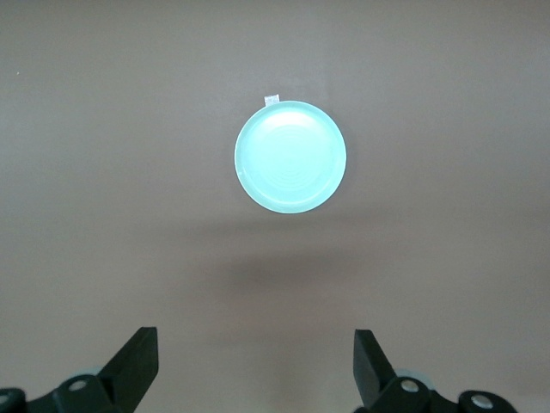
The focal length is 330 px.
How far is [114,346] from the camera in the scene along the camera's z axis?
636 mm

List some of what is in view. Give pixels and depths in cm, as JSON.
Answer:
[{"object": "pale green plate", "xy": [290, 157], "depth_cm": 56.6}]

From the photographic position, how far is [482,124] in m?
0.55

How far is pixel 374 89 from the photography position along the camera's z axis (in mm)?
544

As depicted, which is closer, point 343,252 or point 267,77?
point 267,77

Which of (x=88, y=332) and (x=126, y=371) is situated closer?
(x=126, y=371)

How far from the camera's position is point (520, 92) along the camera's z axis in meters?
0.54

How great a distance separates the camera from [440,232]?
0.59 meters

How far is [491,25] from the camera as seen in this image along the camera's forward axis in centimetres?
52.3

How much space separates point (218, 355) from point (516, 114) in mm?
678

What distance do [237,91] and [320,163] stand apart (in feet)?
0.60

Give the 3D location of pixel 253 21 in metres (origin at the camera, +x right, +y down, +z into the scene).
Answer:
(-0.038, -0.300, 0.526)

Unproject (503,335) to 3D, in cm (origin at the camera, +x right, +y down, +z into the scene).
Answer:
(42.6, 23.8, 62.4)

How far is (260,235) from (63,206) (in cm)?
35.4

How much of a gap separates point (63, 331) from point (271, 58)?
0.63 m

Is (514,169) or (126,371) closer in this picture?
(126,371)

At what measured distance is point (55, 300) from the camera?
2.033 feet

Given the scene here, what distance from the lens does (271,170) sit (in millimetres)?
571
